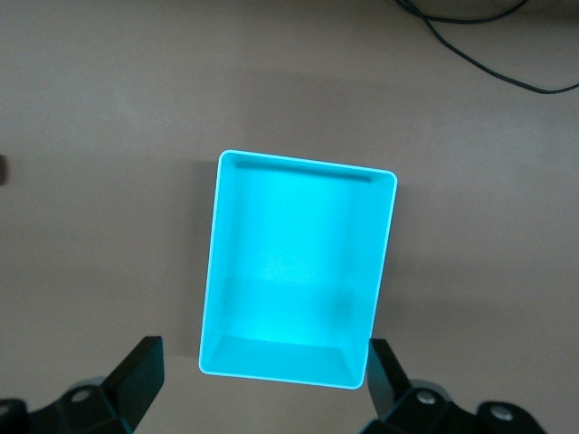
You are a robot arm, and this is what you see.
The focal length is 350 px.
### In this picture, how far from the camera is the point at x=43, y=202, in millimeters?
559mm

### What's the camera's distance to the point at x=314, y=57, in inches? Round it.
21in

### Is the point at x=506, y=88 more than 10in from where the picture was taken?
yes

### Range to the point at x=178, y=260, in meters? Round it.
0.58m

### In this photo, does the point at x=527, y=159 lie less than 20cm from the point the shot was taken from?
no

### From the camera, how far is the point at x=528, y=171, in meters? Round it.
0.57m

